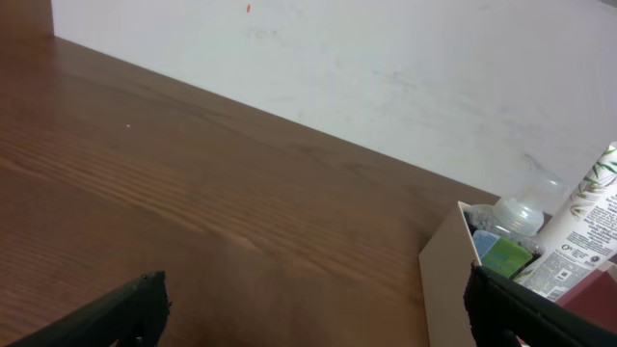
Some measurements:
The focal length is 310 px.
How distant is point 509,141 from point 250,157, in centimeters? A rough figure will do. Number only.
48

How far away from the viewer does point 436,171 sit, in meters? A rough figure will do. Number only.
0.63

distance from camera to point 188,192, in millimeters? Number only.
354

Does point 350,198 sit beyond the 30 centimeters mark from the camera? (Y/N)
Y.

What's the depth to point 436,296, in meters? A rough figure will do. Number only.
0.31

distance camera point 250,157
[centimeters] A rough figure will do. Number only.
46

